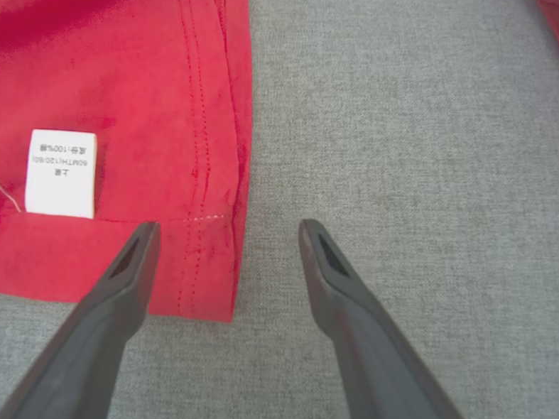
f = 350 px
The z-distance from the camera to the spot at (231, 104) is 15 cm.
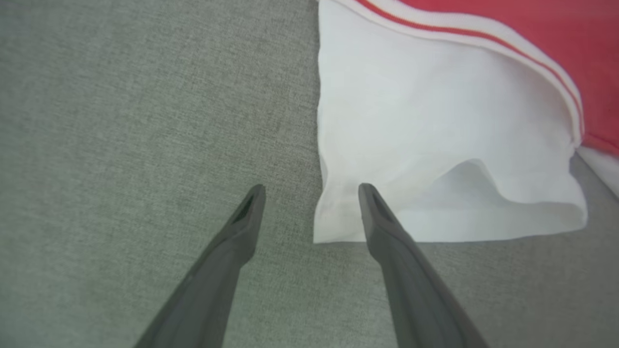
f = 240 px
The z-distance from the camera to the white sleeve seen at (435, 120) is 12 cm.
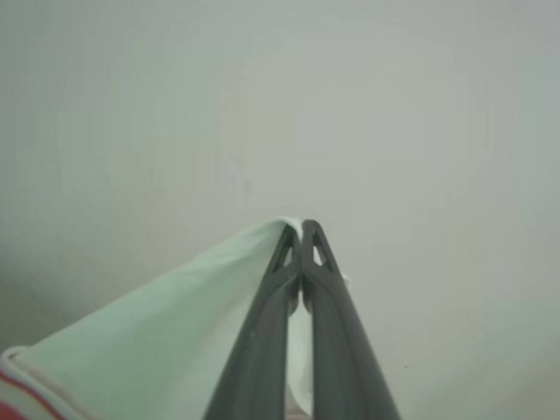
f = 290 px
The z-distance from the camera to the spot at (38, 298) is 42 cm.
